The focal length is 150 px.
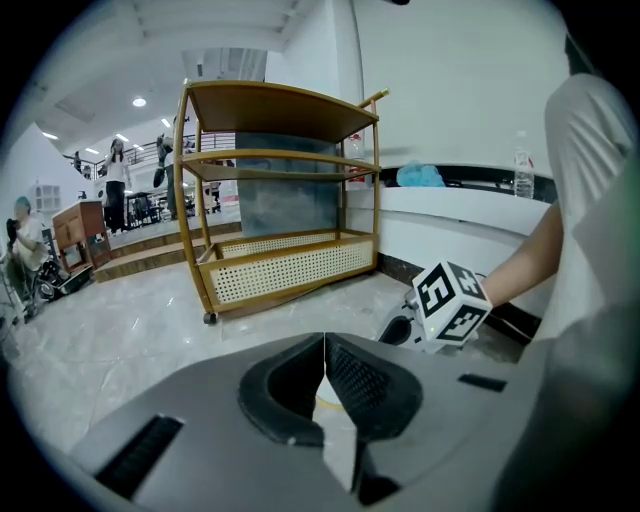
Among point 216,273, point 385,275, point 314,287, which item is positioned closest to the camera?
point 216,273

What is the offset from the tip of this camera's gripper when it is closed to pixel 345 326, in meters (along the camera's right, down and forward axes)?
(0.061, 0.144, 0.287)

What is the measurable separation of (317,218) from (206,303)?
0.630 metres

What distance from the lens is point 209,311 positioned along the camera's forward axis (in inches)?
14.49

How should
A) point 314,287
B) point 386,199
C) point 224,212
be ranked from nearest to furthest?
point 314,287
point 386,199
point 224,212

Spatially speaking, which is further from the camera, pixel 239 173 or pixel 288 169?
pixel 288 169

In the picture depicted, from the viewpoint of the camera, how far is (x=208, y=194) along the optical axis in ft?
7.958

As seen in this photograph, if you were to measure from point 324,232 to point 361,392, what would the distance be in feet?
2.524

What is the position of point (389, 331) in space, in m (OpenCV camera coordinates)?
(0.119, 0.130, 0.232)

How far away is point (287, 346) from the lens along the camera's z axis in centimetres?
7.8

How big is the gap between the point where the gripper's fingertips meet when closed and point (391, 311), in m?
0.192

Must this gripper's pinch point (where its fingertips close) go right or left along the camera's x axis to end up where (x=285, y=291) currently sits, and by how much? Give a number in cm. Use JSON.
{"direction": "left", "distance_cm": 11.9}

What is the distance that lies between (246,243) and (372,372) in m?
0.680

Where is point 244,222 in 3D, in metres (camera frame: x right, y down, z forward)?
(-0.334, -0.148, 0.611)

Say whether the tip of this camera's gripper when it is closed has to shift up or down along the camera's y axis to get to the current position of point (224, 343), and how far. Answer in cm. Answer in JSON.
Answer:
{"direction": "down", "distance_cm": 17.9}

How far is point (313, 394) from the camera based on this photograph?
8.2cm

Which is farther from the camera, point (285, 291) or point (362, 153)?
point (362, 153)

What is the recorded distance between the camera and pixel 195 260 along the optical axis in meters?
0.333

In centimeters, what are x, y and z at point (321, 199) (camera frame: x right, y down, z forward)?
(0.4, -30.2, 77.2)

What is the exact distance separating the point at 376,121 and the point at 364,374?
747 millimetres

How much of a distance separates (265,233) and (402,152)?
78.0cm

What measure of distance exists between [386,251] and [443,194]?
1.087 ft

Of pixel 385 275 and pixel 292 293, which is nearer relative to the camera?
pixel 292 293

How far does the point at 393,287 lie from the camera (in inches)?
22.48

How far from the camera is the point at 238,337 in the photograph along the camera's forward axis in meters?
0.354

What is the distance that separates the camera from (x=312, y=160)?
0.394 m

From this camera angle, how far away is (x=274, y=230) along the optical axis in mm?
694
